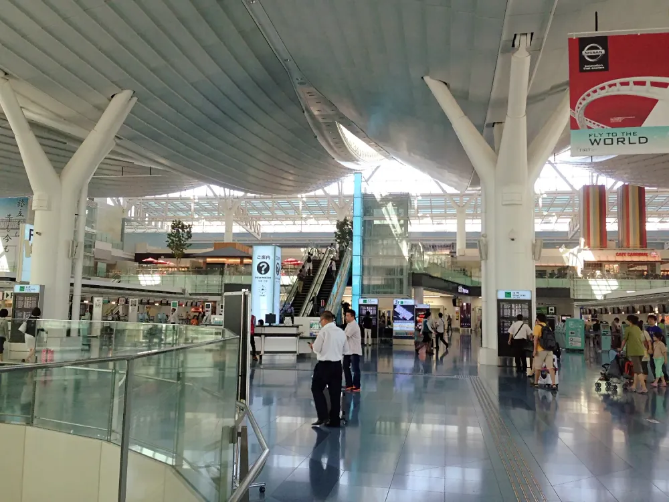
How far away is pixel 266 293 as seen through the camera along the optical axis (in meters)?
19.9

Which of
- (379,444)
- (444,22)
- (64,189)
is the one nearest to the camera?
(379,444)

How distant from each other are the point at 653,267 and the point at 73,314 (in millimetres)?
43155

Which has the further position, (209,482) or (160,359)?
(209,482)

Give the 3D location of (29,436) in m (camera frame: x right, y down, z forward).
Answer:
(-1.40, 0.85, 2.60)

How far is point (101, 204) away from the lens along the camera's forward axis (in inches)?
1927

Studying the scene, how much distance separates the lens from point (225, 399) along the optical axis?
3881mm

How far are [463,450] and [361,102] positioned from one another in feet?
41.7

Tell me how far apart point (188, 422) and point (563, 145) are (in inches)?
848

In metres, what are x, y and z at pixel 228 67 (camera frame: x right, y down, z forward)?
(-2.85, -4.94, 15.20)

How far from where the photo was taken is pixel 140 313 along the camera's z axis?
99.3ft

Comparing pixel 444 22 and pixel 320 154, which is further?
pixel 320 154

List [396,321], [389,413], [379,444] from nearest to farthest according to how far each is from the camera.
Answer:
1. [379,444]
2. [389,413]
3. [396,321]

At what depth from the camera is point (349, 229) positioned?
4034 cm

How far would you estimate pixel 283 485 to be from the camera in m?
4.49

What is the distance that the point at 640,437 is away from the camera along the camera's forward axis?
6344 mm

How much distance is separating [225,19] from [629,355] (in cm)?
1081

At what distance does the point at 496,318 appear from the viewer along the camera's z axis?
14.6 meters

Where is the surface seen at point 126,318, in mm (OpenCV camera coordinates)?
(-10423, 3374, 28359)

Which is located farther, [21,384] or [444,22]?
[444,22]

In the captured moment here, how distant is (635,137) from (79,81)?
12.9 m

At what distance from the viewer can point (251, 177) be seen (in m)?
29.5

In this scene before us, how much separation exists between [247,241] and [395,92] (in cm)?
5784
